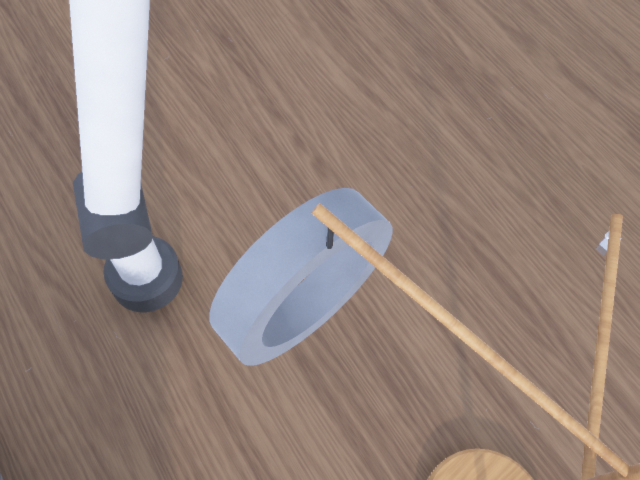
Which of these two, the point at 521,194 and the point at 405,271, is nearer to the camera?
the point at 405,271

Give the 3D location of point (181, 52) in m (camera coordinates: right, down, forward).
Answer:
(-0.167, -0.227, 0.743)

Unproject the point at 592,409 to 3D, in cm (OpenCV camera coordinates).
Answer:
(15.0, 9.3, 33.9)

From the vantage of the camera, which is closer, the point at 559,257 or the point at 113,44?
the point at 113,44

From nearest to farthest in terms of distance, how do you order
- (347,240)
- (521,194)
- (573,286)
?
(347,240)
(573,286)
(521,194)

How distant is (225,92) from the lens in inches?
28.20

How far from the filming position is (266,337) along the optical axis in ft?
1.075

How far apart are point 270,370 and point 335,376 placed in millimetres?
60

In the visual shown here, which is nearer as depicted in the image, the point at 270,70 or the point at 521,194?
the point at 521,194

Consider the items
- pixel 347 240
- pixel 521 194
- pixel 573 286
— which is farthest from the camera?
pixel 521 194

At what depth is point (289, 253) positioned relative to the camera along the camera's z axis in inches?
10.66

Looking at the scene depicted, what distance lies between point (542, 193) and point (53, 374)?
523mm

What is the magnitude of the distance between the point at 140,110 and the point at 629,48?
25.82 inches

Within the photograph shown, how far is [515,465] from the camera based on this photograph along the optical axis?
0.519m

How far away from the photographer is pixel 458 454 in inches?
20.57

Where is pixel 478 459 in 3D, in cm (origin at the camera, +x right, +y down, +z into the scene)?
(13.4, 18.6, 52.0)

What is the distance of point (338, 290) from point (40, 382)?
343 millimetres

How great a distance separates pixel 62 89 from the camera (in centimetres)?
71.0

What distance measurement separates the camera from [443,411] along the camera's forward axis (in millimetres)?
552

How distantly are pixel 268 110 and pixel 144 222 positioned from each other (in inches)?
11.19

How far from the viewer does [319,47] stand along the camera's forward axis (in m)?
0.755

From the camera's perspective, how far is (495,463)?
51.9 cm

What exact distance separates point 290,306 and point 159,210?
33.0cm
